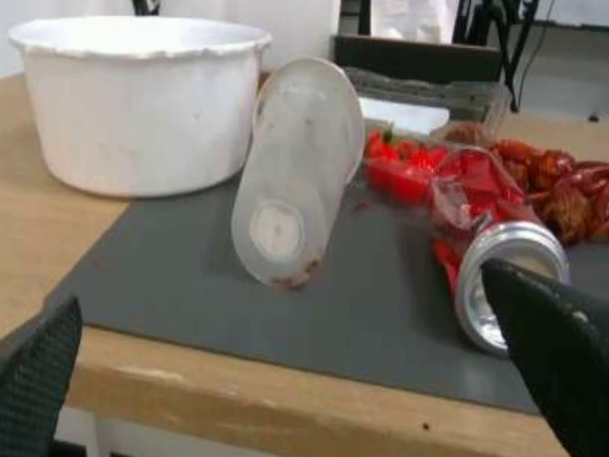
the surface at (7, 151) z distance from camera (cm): 43.6
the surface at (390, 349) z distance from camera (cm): 25.9
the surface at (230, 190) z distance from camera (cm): 41.3
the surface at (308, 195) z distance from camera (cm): 28.3
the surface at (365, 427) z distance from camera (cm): 21.4
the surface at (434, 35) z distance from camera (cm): 74.4
